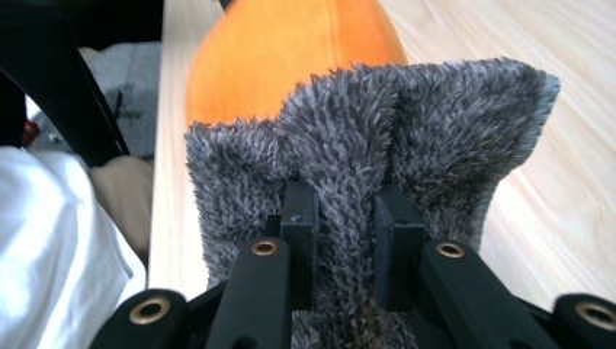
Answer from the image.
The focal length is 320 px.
What is the distance between the surface at x=420, y=186 and the surface at x=148, y=23, measured point to point?
~139.4 centimetres.
Calculate the distance from the surface at x=538, y=192 to the surface at x=429, y=108.
~14.3 centimetres.
What is the distance between the camera and the surface at x=429, y=108?
~8.6 centimetres.
What's the depth to the surface at x=172, y=156?
~23.1 centimetres.
Could you estimate how far the surface at x=501, y=70 is from the camera?
~8.3 centimetres.
Which is the closer of the two, the surface at x=148, y=23 or the surface at x=538, y=192?
The surface at x=538, y=192.
Is the camera more than 10 centimetres away from the surface at x=385, y=246?
No.
So how far is the surface at x=172, y=156 from the surface at x=501, y=70?
~21.1 centimetres.
